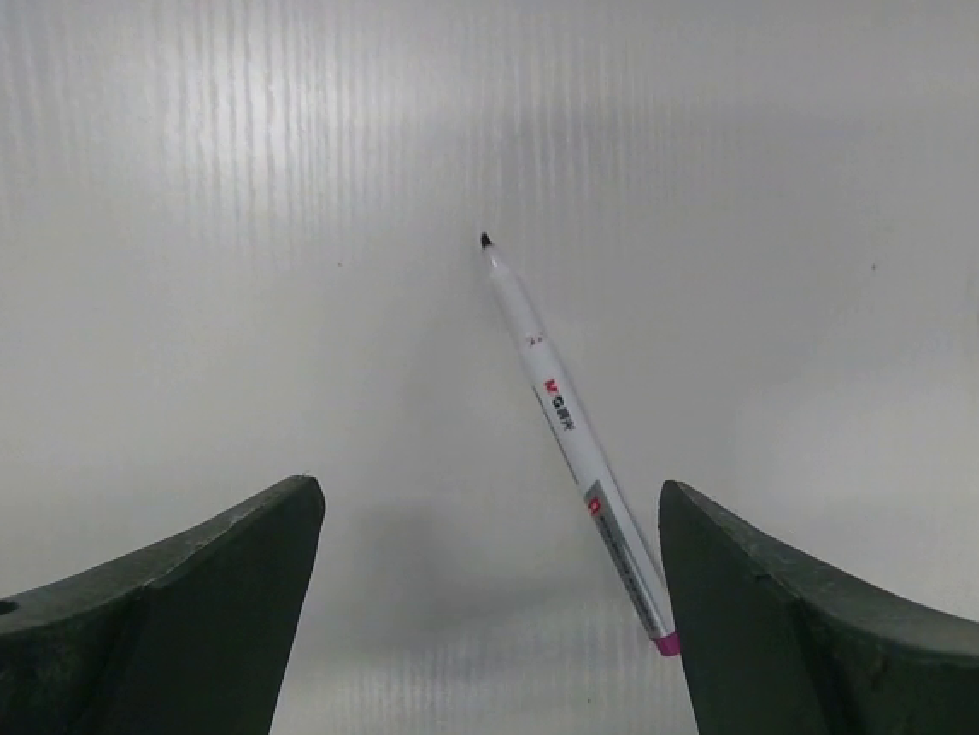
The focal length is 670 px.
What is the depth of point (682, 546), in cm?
12.9
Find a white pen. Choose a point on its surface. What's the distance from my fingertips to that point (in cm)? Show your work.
Where the fingertips would meet: at (519, 499), depth ≈ 14.9 cm
White pen: at (605, 503), depth ≈ 19.5 cm
Ahead = object depth - fingertip depth = 19.5 - 14.9 = 4.6 cm
Right of the fingertips ≈ 2.5 cm
Down from the fingertips ≈ 0.7 cm
Distance = √(ahead² + right² + down²) = √(4.6² + 2.5² + 0.7²) = 5.3 cm
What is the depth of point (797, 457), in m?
0.197
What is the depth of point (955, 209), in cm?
19.1
